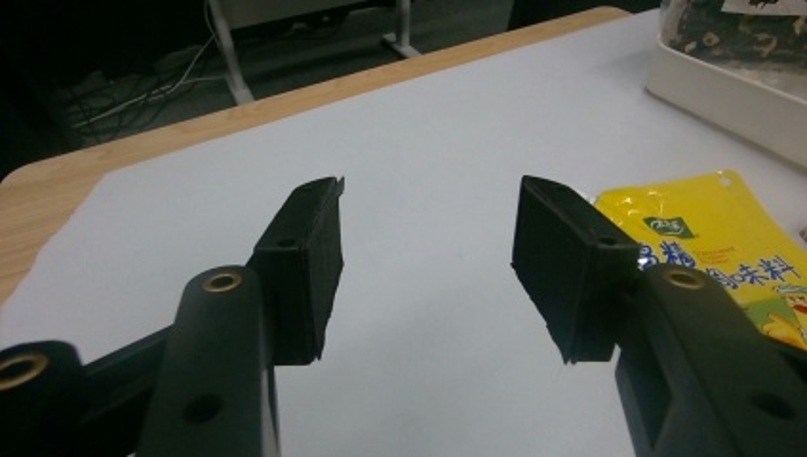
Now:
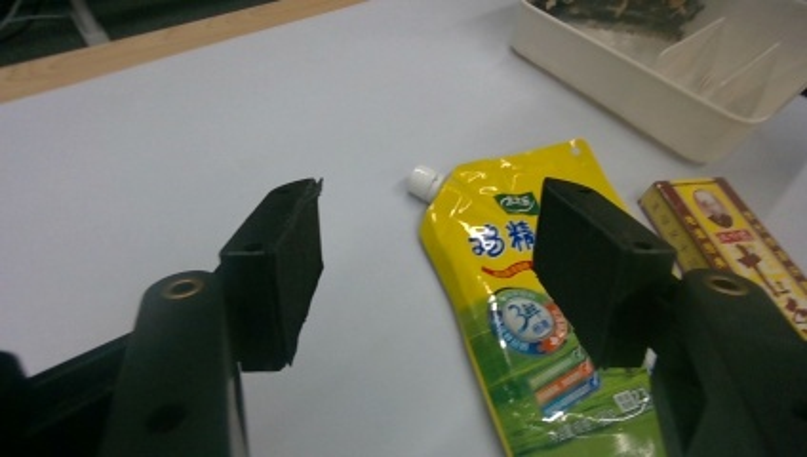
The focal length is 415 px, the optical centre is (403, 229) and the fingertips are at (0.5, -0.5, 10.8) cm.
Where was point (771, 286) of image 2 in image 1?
out of view
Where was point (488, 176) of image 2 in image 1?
[635, 201]
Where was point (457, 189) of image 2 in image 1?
[607, 210]
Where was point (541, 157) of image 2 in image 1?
[687, 186]
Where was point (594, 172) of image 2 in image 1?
[748, 202]
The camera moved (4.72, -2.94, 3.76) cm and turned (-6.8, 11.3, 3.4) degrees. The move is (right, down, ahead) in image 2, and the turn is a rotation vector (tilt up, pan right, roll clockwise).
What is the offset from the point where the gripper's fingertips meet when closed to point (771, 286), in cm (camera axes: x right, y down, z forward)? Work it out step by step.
Match in image 1: out of view, so can't triangulate
Estimated depth ≈ 24.4 cm
Right of the camera ≈ 21.9 cm
Down from the camera ≈ 3.4 cm
From the fingertips = (right, down, depth) - fingertips = (21.9, 3.4, 24.4) - (0.5, -0.5, 10.8) = (21.4, 3.9, 13.6) cm
Between the fingers? no
